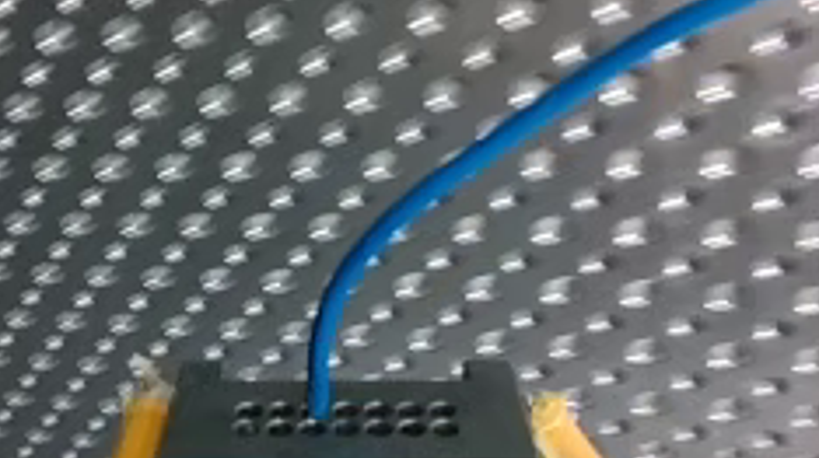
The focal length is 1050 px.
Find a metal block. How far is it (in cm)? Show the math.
Location: (351, 438)
Edges: (159, 451), (533, 451)
Size in pixels = 533 - 159 = 374 px
Real size ≈ 4.0 cm
Distance from the camera = focal length · real size / size in pixels = 1050 · 4.0 / 374 = 11.2 cm
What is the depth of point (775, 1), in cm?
21.0
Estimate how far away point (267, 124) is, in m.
0.270
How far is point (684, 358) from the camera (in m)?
0.277
